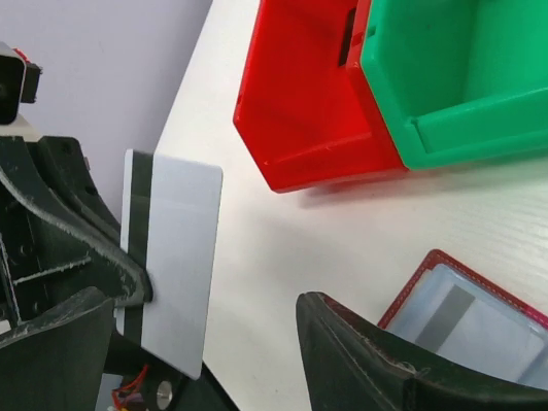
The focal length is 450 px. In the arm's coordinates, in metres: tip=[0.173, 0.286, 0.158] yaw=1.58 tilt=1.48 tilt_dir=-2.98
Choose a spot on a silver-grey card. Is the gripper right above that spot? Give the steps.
Silver-grey card: pixel (173, 259)
Going straight down, the gripper lands at: (462, 365)
Error right in the image ≈ -0.024 m
Error up in the image ≈ 0.026 m
Image right, in the arm's axes = (cos(yaw), sin(yaw)) = (cos(1.58), sin(1.58)) = (-0.009, 1.000)
Image up, in the arm's axes = (-sin(yaw), cos(yaw)) = (-1.000, -0.009)
Move = error right × image right + error up × image up = -0.024 × (-0.009, 1.000) + 0.026 × (-1.000, -0.009) = (-0.026, -0.024) m
New position = tip + move = (0.173, 0.286) + (-0.026, -0.024) = (0.147, 0.262) m
Length of the move = √((-0.026)² + (-0.024)²) = 0.035 m
Lined up (within 0.02 m)? 0.035 ≥ 0.02, so no
